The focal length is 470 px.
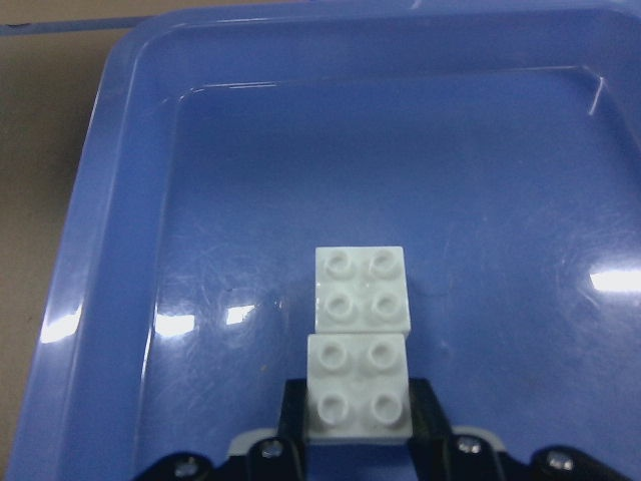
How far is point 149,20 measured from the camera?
221mm

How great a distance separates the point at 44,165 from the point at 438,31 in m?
0.199

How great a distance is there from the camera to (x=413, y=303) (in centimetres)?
18.0

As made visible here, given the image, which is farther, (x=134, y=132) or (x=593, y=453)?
(x=134, y=132)

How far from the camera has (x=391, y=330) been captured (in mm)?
154

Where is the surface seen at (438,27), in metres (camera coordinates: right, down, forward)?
(0.056, -0.103, 0.226)

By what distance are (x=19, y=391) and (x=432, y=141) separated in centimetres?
19.7

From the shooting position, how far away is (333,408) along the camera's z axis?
0.141 metres

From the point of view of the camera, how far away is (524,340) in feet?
0.563

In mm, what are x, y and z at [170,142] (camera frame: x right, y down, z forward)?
(-72, -46, 222)

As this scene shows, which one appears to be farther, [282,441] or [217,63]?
[217,63]

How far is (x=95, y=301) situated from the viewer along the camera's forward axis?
15.5 cm

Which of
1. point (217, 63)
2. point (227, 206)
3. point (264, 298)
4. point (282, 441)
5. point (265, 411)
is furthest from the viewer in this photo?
point (217, 63)

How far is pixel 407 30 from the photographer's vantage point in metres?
0.226

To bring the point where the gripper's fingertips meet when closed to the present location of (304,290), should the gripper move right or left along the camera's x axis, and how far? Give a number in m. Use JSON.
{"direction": "left", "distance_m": 0.019}

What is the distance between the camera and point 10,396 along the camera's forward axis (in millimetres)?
166

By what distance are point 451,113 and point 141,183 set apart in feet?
0.485

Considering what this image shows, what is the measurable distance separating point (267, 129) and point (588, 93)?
0.162 metres

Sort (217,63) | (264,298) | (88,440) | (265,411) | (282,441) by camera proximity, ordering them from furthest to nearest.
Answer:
(217,63) → (264,298) → (265,411) → (88,440) → (282,441)

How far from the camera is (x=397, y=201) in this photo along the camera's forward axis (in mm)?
203

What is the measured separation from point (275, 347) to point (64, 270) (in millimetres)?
77

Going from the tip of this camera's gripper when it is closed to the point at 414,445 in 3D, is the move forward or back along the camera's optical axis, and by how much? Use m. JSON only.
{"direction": "back", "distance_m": 0.020}

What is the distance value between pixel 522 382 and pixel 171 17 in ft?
0.719

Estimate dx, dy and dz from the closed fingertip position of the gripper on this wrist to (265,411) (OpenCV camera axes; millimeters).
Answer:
(-31, 1, 1)

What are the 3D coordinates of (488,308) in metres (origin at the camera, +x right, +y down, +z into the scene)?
(0.063, 0.026, 0.178)

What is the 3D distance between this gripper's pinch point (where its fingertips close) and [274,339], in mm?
39

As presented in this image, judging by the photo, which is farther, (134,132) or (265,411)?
(134,132)
